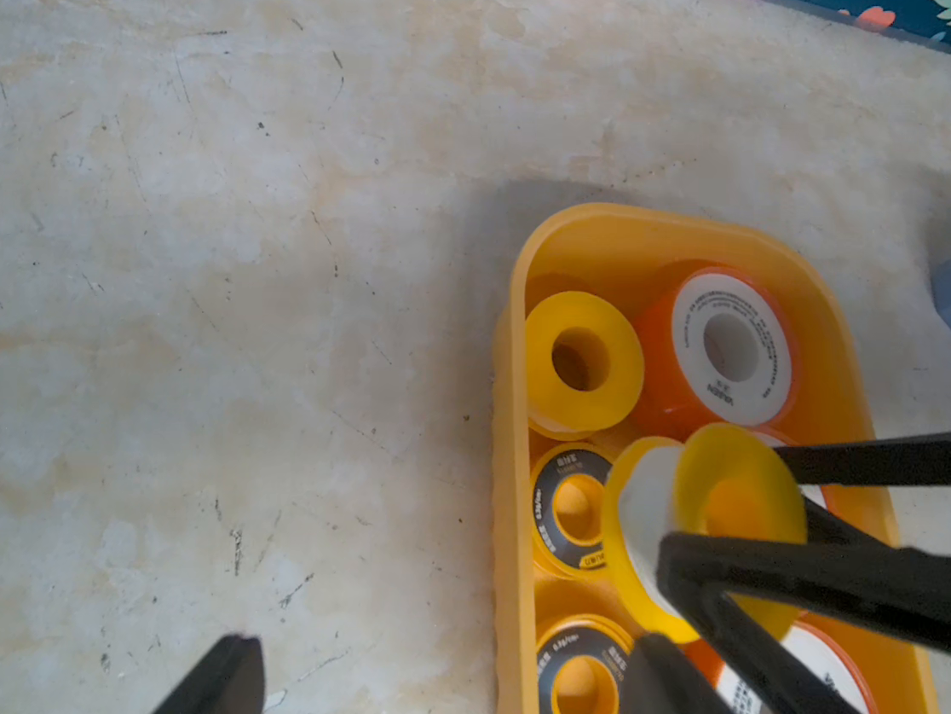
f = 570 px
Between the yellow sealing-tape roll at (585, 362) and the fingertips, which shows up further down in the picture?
the fingertips
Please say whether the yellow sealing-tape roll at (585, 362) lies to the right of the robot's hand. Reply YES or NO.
YES
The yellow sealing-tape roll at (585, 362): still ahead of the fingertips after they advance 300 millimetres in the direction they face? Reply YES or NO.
NO
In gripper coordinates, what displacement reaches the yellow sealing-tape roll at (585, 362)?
right by 59 millimetres, down by 41 millimetres and forward by 168 millimetres
